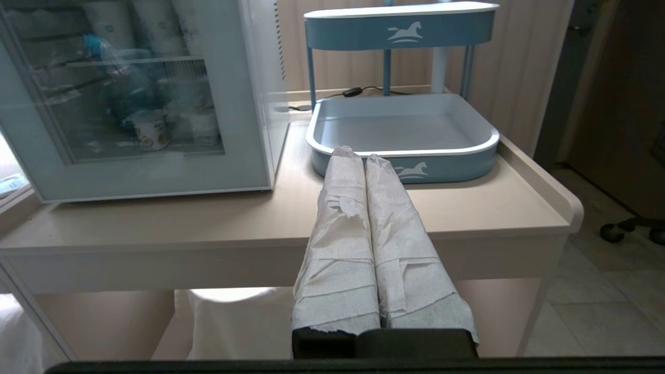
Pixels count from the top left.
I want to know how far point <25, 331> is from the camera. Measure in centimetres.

Approximately 72.6 centimetres.

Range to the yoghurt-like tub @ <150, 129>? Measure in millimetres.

Roughly 568 millimetres.

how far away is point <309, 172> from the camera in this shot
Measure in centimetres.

The camera is 61.6 centimetres from point <309, 172>.

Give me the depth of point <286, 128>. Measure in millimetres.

Approximately 755 millimetres.

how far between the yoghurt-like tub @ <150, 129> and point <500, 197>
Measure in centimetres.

Just about 58.0 centimetres.

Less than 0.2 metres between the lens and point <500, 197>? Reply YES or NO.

NO.

